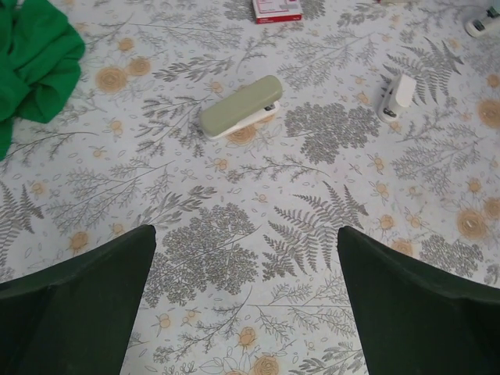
Prompt: For alignment with the red-and-white box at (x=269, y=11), what lateral step should the arm take? Use cm. Just the number. Positive means left.
Response: -3.1

Prompt: gripper pushed 20 cm where it points... still short of the red-and-white box? Yes or no?
Response: Yes.

Prompt: Fingertips to the stapler at (x=252, y=103), what's the distance? Use cm. Just the number.
Response: 23.6

